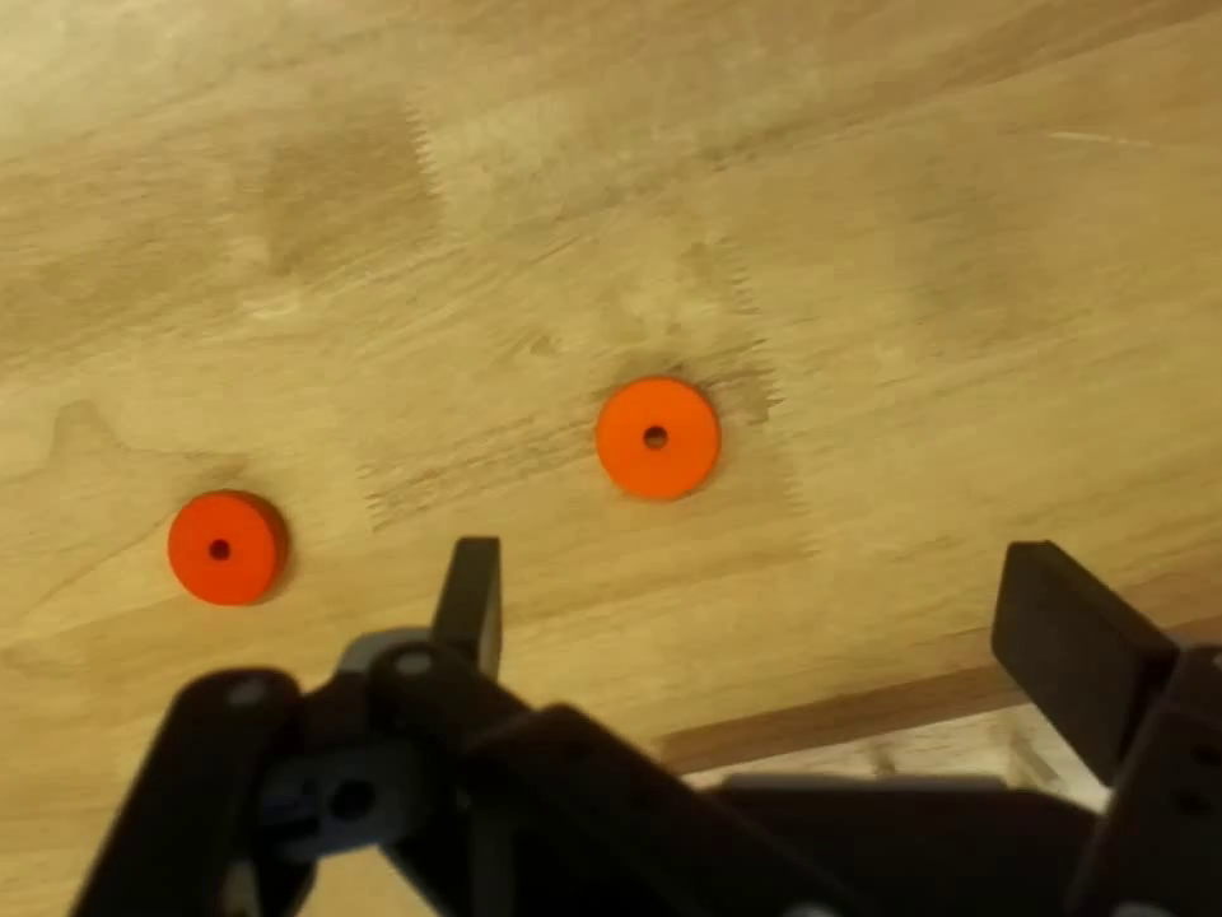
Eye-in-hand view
Operator: How wide must the gripper open to fit around the orange disk seen at [656, 422]? Tell me briefly.
Robot: About 1.5 inches across.
